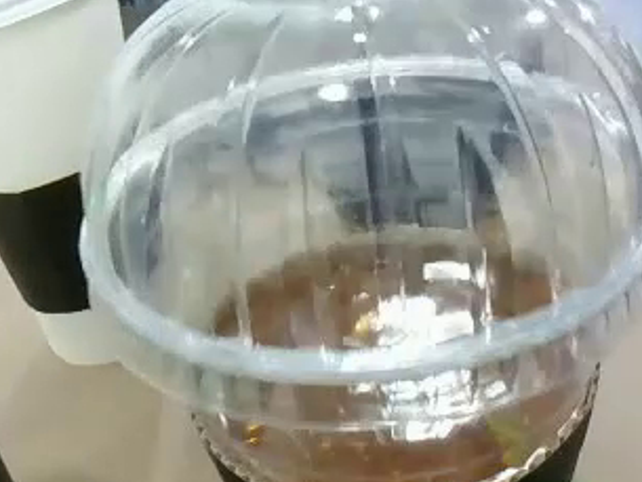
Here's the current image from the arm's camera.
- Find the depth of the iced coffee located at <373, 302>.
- 84 mm
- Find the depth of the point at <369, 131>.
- 86 mm
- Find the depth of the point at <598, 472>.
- 233 mm
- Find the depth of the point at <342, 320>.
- 84 mm
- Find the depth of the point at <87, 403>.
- 296 mm
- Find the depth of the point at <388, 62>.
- 89 mm
